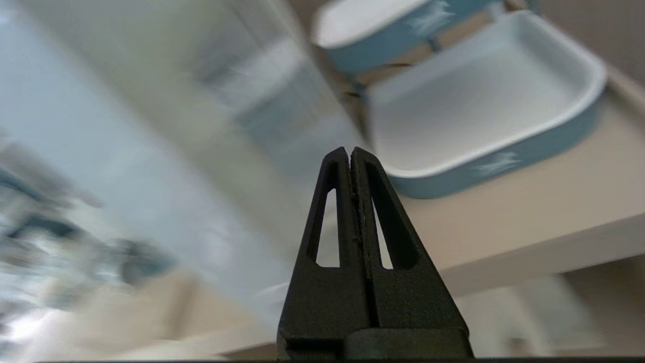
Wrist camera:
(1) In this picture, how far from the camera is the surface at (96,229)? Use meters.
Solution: 0.988 meters
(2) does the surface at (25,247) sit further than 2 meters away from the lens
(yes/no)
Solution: No
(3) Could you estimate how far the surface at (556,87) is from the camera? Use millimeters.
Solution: 578 millimeters
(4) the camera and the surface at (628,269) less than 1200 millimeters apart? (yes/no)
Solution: Yes
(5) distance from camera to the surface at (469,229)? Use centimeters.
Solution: 49.9 centimeters
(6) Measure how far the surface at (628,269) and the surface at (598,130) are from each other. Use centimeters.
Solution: 48.0 centimeters
